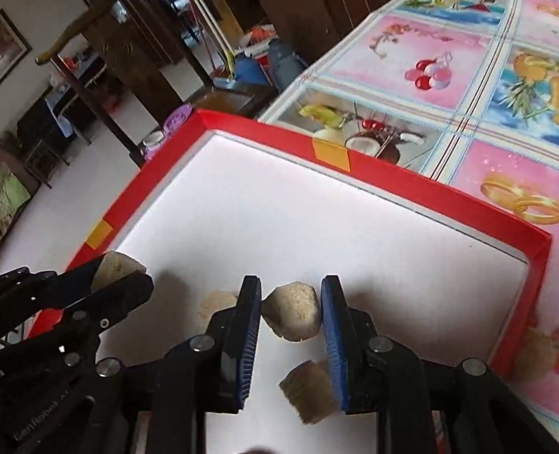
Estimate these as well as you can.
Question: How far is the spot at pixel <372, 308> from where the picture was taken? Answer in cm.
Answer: Estimated at 13.8 centimetres.

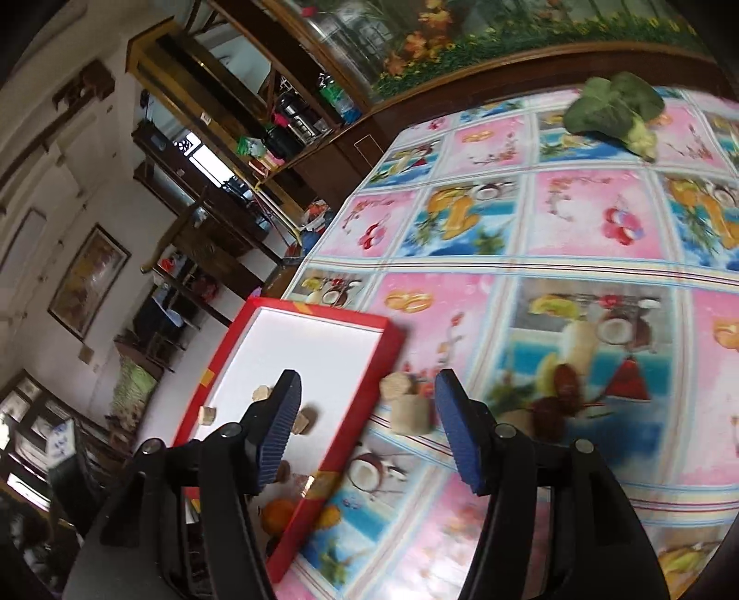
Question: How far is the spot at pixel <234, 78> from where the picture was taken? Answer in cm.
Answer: Estimated at 148.4 centimetres.

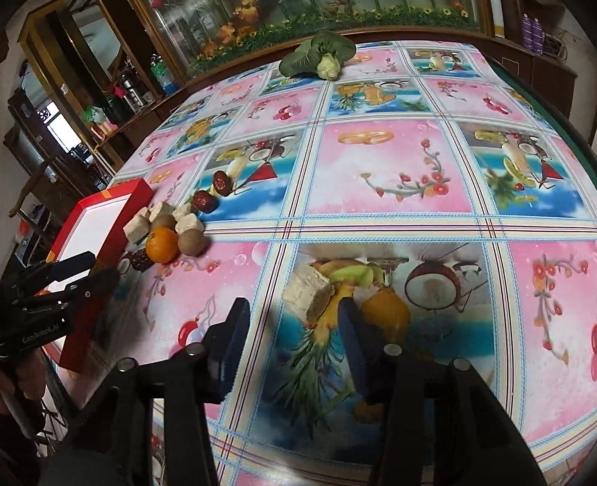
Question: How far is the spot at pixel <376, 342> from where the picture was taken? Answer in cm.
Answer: Estimated at 7.9 centimetres.

